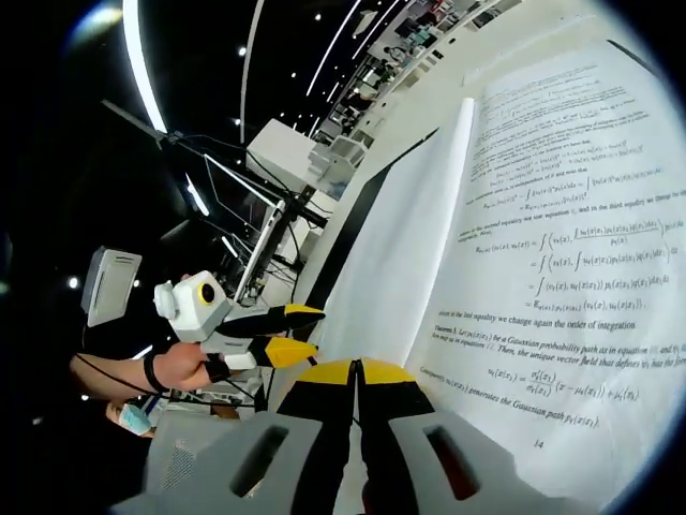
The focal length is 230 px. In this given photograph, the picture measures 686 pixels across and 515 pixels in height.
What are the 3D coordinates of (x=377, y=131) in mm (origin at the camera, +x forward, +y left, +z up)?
(2504, -327, 1649)

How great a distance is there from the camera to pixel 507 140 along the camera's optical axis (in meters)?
0.102

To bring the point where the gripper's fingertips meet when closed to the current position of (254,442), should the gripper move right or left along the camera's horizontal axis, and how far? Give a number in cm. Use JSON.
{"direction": "left", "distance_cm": 3.1}

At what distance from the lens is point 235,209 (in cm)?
70.2

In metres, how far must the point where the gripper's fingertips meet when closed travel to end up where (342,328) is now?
0.072

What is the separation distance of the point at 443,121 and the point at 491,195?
20.9 cm

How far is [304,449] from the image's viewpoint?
4.3 centimetres

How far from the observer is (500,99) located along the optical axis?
121 mm

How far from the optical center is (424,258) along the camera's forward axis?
136 millimetres

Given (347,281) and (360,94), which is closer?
(347,281)

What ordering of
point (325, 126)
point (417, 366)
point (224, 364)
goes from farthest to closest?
point (325, 126)
point (224, 364)
point (417, 366)

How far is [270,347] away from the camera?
0.654 feet

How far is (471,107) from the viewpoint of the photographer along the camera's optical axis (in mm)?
166

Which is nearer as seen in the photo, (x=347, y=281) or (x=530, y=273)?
(x=530, y=273)

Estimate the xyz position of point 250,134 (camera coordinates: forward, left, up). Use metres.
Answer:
(3.880, 2.141, 2.693)

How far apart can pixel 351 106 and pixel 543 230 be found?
5.284 m

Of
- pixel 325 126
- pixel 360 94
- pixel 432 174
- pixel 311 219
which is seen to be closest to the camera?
pixel 432 174

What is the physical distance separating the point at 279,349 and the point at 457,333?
16.8 cm

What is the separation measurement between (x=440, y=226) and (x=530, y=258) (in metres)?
0.072

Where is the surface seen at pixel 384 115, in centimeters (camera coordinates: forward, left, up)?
(221.1, -37.5, 170.4)

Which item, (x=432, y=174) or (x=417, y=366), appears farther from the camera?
(x=432, y=174)

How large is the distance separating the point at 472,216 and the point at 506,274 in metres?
0.047

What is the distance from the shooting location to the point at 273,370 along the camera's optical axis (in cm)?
34.3

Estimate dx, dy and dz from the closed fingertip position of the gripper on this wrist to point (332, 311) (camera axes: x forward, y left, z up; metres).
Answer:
(0.118, 0.025, 0.008)

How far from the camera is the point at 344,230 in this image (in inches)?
15.37

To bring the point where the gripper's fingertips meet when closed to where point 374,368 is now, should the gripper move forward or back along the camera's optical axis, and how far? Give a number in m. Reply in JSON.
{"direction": "back", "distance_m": 0.027}

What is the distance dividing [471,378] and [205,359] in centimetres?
27.3
